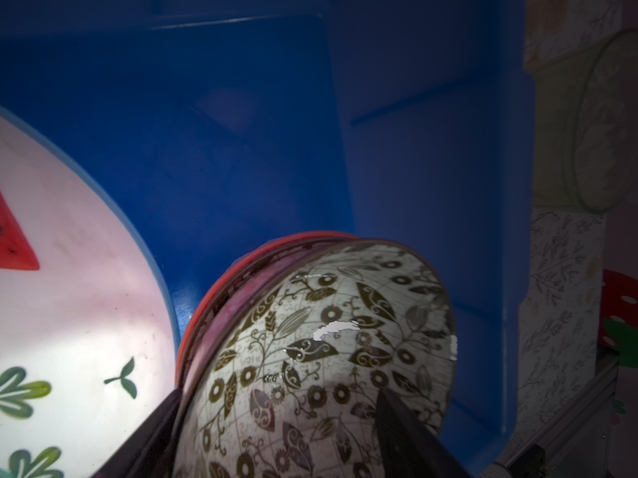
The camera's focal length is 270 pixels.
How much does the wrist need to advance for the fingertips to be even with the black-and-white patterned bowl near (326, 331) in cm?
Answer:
3.8 centimeters
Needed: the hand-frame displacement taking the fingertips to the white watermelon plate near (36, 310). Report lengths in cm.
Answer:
Left: 9.5 centimeters, up: 2.2 centimeters, forward: 2.3 centimeters
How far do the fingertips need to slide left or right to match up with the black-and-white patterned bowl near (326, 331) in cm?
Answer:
Right: 2.2 centimeters
